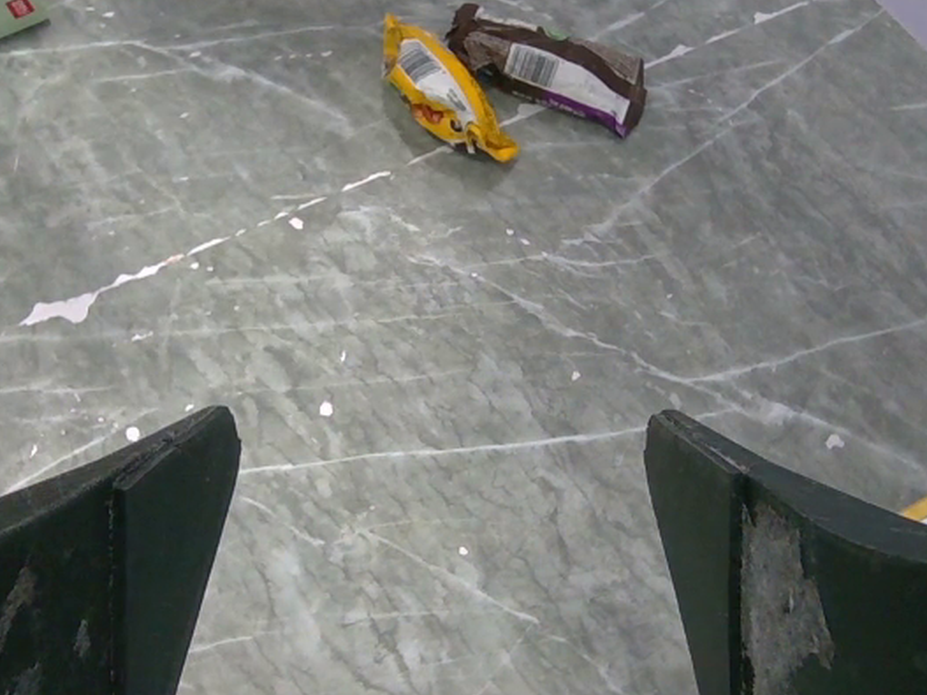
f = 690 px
From where the picture was taken, the yellow packet is about 388 millimeters away.
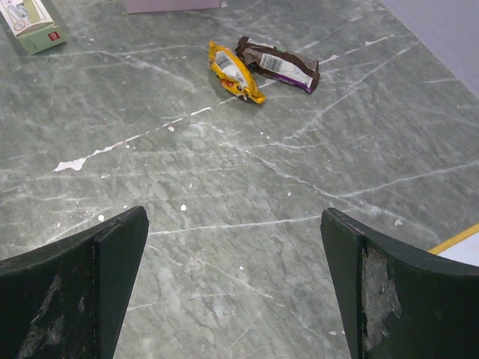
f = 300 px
From where the picture was taken, the yellow packet is about 391 millimeters away.
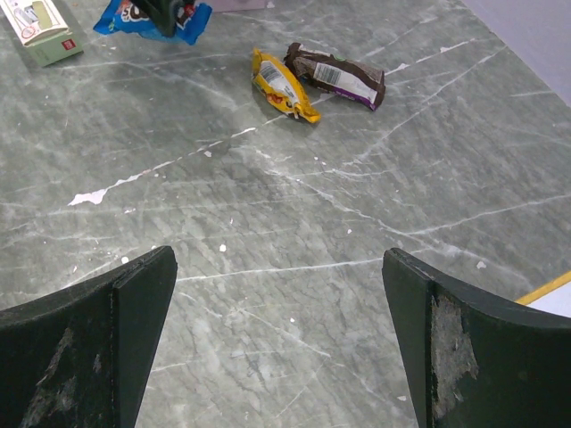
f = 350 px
From where the picture was taken, the bright blue crinkled packet @ <121, 15> is about 377 millimeters away.
